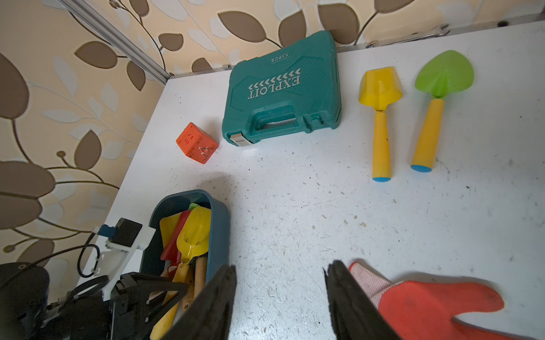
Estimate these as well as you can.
Input: Which side of the fingers is the shovel at <379, 86> on, and how far over? Measure in centimetres. Leave out the unit. Positive means left.
Output: -17
Input: How far left or right, up or down, and forward or back must the fingertips move to reach the storage box at <284, 92>? Measure in centimetres. Leave out the unit. Positive means left and up and forward.
Output: [-1, 4, 32]
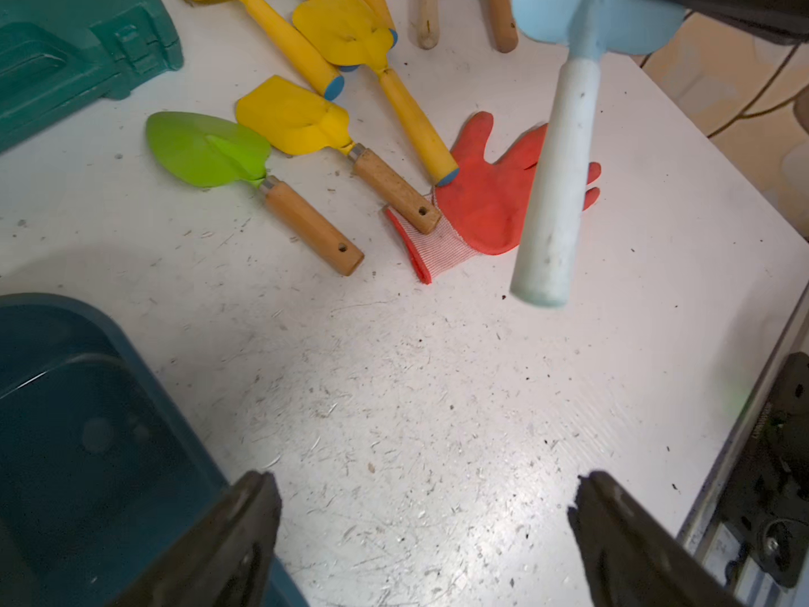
Input: Which side of the fingers is the pale blue shovel on, and how far over? Measure in centimetres. Leave out the unit. Use signs: + is left.
Output: -7
Input: How far left or right, up or down, and forward or back must the fingertips move to reach the dark teal storage box at <27, 25>? Measure in centimetres. Leave out the unit. Positive means left and up and forward.
Output: [26, 11, 23]
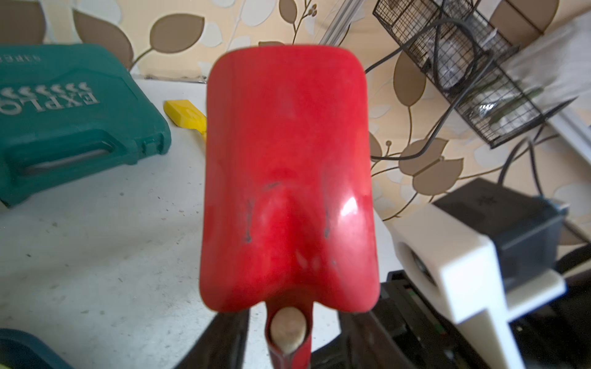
Input: How far left or right, up or down, and forward or back must the fingertips move to reach the red shovel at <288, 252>? Measure in centimetres. Leave out the unit. Count left and up and forward as positive.
Output: [0, 3, 0]
